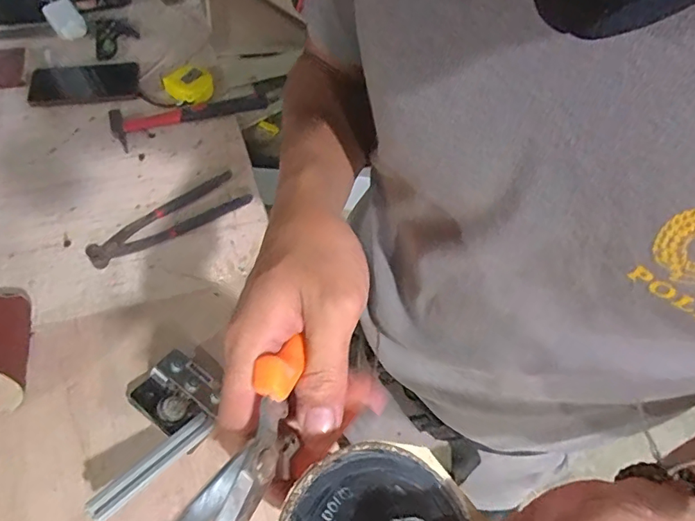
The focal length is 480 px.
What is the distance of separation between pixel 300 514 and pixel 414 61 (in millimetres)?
206

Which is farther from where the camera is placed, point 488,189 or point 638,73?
point 488,189

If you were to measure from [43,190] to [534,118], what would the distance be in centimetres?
65.8

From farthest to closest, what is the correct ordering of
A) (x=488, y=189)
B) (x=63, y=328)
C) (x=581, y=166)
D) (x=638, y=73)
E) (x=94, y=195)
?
(x=94, y=195) → (x=63, y=328) → (x=488, y=189) → (x=581, y=166) → (x=638, y=73)

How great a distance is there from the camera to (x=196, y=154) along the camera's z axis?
69.9cm

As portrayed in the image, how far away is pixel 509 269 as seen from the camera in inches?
10.73

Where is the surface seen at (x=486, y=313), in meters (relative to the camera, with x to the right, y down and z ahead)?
(0.084, 0.032, 0.305)

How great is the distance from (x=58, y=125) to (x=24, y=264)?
0.774 feet

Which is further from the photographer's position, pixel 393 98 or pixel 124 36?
pixel 124 36

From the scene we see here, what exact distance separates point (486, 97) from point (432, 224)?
9.5cm

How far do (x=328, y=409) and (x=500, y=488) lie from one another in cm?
33.9

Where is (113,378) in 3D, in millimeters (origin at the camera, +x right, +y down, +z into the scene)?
(-263, 133, 523)

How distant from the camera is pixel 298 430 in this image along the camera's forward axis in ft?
0.732

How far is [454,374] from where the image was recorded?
1.121ft

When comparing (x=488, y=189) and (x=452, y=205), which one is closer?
(x=488, y=189)

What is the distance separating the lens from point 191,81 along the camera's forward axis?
28.73 inches

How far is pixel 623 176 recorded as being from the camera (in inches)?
7.87

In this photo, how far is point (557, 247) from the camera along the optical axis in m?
0.240

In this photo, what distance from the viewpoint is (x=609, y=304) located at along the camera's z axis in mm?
247

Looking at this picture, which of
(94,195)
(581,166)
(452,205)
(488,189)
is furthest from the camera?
(94,195)

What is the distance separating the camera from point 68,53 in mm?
748

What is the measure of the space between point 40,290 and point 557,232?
0.585 metres

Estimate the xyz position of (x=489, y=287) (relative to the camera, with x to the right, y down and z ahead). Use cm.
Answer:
(8.3, 1.6, 29.4)
